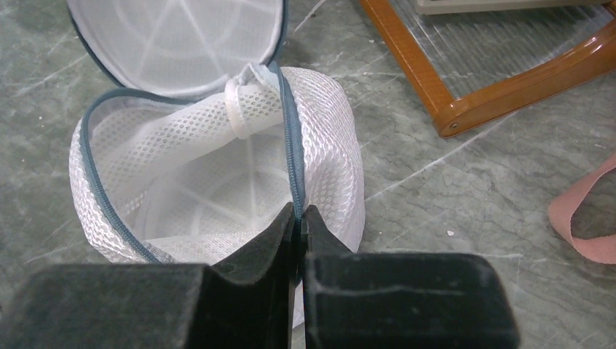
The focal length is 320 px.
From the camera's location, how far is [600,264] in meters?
0.201

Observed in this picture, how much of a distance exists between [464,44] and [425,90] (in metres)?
0.079

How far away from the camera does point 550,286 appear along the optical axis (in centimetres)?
20.0

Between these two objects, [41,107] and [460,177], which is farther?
[41,107]

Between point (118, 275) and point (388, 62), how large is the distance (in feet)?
0.917

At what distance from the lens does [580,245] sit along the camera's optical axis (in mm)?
196

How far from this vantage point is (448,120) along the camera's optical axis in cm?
21.5

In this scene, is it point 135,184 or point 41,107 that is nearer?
point 135,184

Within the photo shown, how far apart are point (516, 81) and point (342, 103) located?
125 millimetres

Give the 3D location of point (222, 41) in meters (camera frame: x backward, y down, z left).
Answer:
(-0.241, -0.101, 0.070)

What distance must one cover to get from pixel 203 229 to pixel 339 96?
0.132 metres

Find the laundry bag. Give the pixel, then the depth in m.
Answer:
(327, 153), 0.147 m

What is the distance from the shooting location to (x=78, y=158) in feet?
0.507

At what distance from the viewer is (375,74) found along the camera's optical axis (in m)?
0.273

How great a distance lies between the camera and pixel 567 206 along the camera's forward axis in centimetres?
20.1

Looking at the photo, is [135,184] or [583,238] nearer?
[135,184]

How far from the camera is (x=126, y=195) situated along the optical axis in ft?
0.576

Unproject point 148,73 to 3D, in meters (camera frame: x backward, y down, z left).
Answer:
(-0.242, -0.077, 0.128)
